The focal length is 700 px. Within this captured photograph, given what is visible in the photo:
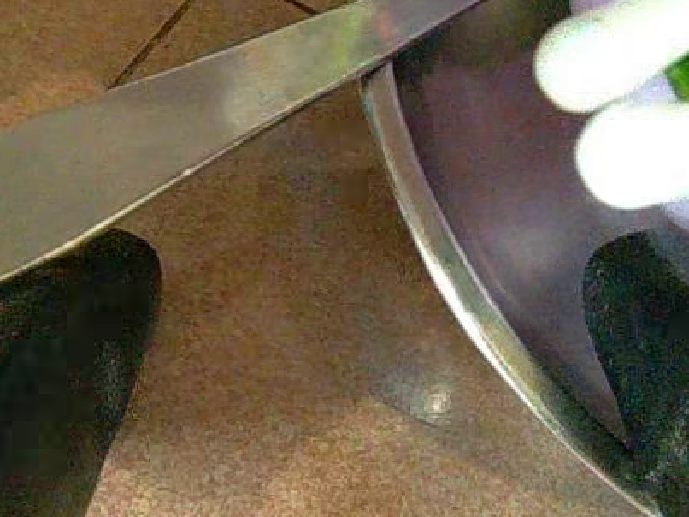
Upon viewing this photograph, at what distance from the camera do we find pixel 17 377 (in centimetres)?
6.4

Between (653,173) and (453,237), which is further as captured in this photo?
(453,237)

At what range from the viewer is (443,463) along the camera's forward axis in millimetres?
108

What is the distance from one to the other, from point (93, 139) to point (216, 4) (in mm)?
70

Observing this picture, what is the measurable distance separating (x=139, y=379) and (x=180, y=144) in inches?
1.53

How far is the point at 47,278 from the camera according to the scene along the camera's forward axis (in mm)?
76

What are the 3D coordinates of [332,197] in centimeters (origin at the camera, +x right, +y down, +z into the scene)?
(-0.2, -1.1, 12.4)

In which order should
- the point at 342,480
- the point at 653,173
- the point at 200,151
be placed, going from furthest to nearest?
the point at 342,480, the point at 200,151, the point at 653,173

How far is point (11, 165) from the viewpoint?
75 mm

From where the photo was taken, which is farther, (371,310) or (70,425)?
(371,310)

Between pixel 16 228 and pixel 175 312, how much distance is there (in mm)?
38

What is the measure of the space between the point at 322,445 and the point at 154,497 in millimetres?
25

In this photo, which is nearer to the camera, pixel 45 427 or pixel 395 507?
pixel 45 427

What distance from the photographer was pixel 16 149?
0.075 m

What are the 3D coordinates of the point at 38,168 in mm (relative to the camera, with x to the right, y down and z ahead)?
(-35, -10, 76)

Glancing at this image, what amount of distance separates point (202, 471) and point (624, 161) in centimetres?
7.0

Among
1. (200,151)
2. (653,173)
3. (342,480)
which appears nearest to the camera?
(653,173)

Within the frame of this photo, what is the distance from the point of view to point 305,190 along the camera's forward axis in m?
0.123

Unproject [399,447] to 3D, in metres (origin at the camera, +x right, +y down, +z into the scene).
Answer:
(0.008, 0.029, 0.107)

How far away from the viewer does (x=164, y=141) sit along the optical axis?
0.269 ft

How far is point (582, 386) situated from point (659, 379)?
2.4cm

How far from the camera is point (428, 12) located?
0.101 m

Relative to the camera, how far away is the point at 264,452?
0.101m
